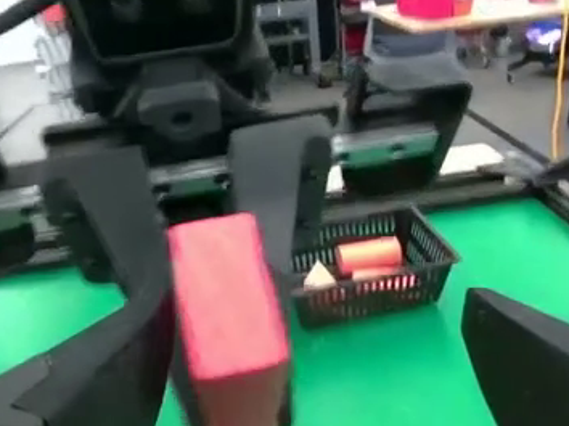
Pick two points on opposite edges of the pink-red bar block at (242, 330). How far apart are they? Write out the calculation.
Actual size ≈ 1.9 cm
Endpoints: (184, 343), (284, 321)
Size in pixels = √((284 - 184)² + (343 - 321)²) = 102 px
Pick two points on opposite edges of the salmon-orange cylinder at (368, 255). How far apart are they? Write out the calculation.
Actual size ≈ 6.1 cm
Endpoints: (338, 260), (400, 250)
Size in pixels = √((400 - 338)² + (260 - 250)²) = 63 px
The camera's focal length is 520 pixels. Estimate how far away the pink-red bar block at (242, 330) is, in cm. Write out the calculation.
Depth = focal length · actual size / size in pixels = 520 · 1.9 / 102 = 9.7 cm
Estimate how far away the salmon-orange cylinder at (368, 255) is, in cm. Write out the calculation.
Depth = focal length · actual size / size in pixels = 520 · 6.1 / 63 = 50.3 cm
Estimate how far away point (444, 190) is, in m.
0.637
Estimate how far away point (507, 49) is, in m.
4.666
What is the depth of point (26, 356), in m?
0.474
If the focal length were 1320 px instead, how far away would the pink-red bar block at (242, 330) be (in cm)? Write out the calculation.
Depth = focal length · actual size / size in pixels = 1320 · 1.9 / 102 = 24.6 cm
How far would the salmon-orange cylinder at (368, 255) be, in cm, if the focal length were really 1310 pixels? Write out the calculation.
Depth = focal length · actual size / size in pixels = 1310 · 6.1 / 63 = 126.8 cm
